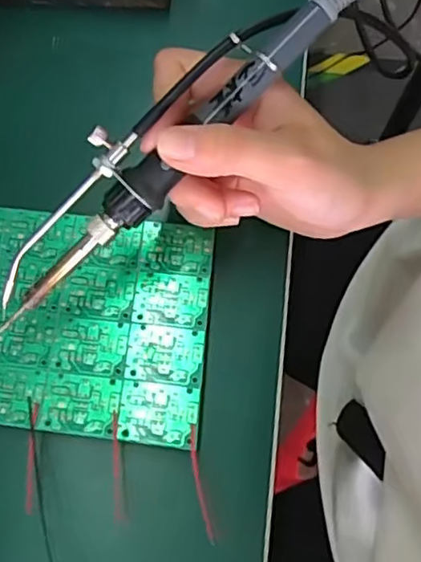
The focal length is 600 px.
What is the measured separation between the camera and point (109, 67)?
349 millimetres

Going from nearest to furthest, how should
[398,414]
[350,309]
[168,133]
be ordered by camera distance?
[168,133] < [398,414] < [350,309]

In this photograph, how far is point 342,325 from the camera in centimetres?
48.0

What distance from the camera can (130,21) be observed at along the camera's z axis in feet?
1.166

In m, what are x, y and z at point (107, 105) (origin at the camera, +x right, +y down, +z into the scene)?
(-0.062, -0.106, 0.351)

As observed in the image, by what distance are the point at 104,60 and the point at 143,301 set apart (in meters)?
0.157

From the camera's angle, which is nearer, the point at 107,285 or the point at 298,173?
the point at 298,173

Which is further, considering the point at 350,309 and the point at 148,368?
the point at 350,309

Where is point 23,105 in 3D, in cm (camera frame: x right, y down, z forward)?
(-10.9, -10.2, 33.4)

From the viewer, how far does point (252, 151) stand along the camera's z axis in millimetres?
232

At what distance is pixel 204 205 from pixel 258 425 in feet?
0.463

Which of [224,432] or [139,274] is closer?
[139,274]

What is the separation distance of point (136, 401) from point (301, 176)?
0.123 m

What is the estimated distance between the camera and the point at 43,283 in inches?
9.91

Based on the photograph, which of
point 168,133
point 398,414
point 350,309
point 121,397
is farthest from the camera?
point 350,309

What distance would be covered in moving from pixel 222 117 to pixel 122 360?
0.120 meters

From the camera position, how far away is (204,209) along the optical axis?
25.8 cm

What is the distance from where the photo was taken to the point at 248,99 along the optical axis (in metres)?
0.238

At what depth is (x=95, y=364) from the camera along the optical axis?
281 millimetres

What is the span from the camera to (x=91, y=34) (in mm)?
348

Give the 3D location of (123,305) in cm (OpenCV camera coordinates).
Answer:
(-4.2, 1.1, 28.9)

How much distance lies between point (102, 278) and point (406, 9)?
4.006 feet

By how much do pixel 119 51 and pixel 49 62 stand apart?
43mm
